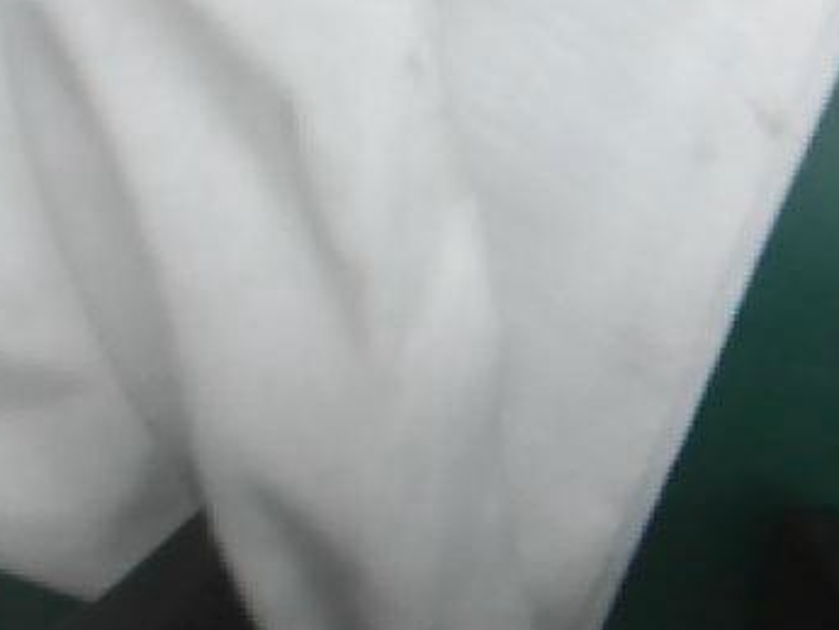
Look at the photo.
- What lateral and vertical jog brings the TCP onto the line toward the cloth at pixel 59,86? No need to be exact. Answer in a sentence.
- Before approaching the cloth at pixel 59,86, the arm must first move 0.04 metres to the left and 0.05 metres up.
